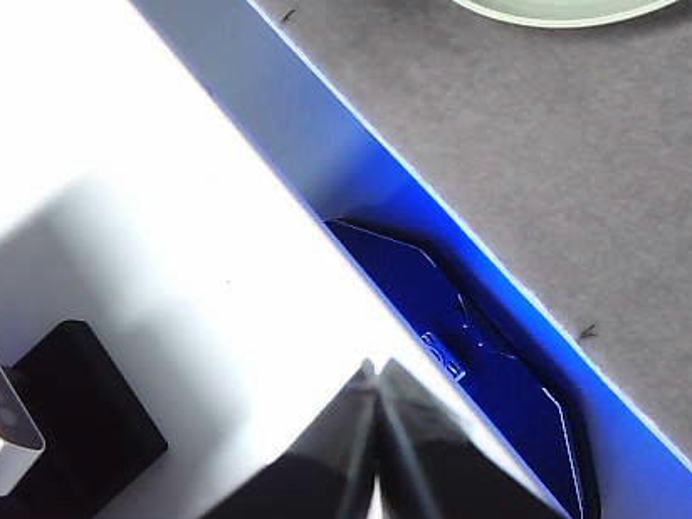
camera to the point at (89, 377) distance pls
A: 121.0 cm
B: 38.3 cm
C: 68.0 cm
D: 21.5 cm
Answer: B
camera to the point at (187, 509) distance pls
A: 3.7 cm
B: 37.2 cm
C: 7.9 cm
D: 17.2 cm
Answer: B
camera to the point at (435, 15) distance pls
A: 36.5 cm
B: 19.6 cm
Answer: A
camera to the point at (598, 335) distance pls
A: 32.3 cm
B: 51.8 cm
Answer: A
